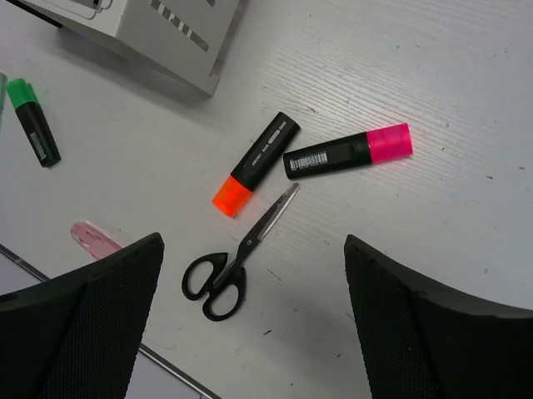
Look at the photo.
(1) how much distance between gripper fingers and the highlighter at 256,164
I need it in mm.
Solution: 151 millimeters
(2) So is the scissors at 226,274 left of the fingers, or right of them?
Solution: left
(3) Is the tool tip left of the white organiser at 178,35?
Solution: no
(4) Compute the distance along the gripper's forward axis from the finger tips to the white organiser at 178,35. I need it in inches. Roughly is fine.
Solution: 6 inches
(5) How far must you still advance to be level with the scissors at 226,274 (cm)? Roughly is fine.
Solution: 6 centimeters
